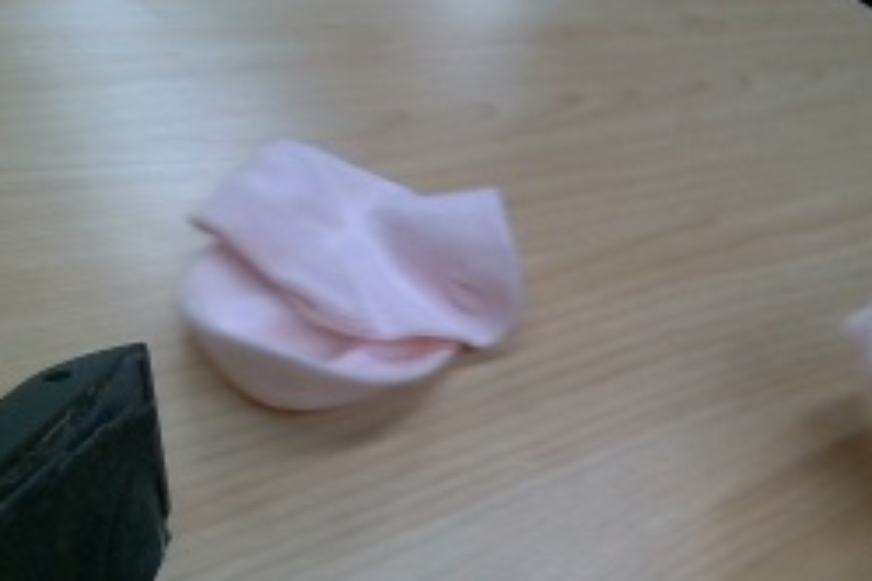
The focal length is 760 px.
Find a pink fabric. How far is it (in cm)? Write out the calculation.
Location: (351, 281)
Endpoints: (209, 255), (512, 328)
Size in the image = √((512 - 209)² + (328 - 255)²) = 312 px
Actual size ≈ 9.0 cm
Distance = focal length × actual size / size in the image = 760 × 9.0 / 312 = 21.9 cm
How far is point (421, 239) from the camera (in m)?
0.225
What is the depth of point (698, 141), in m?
0.346
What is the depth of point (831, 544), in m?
0.201
